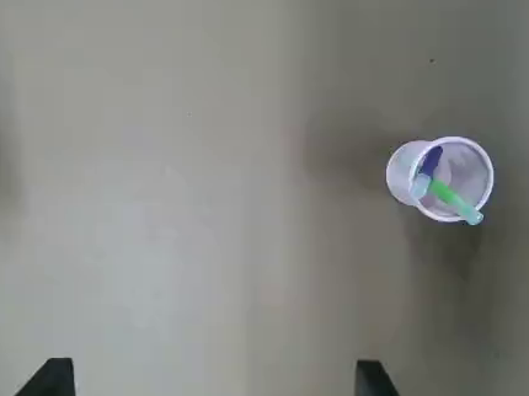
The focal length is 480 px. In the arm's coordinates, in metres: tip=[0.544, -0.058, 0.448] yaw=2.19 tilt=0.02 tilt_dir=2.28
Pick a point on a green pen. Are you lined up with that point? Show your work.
Green pen: pixel (450, 197)
Going straight down, the gripper lands at: (236, 207)
Offset right in the image ≈ 0.229 m
Offset up in the image ≈ 0.022 m
Image right, in the arm's axes = (cos(yaw), sin(yaw)) = (cos(2.19), sin(2.19)) = (-0.580, 0.814)
Image up, in the arm's axes = (-sin(yaw), cos(yaw)) = (-0.814, -0.580)
Move = offset right * image right + offset up * image up = 0.229 * (-0.580, 0.814) + 0.022 * (-0.814, -0.580) = (-0.151, 0.174) m
Goal = tip + move = (0.544, -0.058) + (-0.151, 0.174) = (0.393, 0.116) m
Distance to move = sqrt((-0.151)^2 + 0.174^2) = 0.230 m
Lined up (within 0.02 m)? 0.230 >= 0.02, so no
